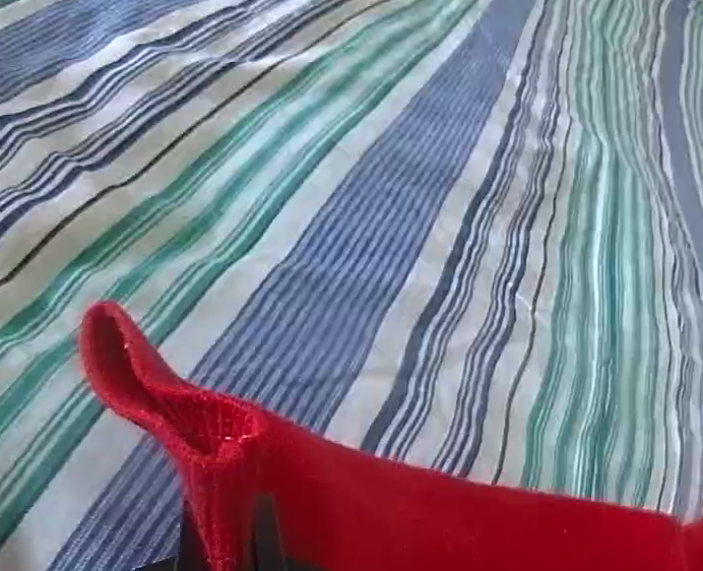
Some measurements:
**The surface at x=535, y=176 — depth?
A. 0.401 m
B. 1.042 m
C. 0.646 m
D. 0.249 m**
A

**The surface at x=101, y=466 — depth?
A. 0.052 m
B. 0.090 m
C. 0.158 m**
C

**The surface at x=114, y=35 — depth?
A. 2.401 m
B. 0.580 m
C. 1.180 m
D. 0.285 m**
D

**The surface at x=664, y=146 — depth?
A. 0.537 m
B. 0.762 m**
B

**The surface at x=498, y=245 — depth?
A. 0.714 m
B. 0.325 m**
B

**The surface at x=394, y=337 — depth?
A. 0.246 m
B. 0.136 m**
A

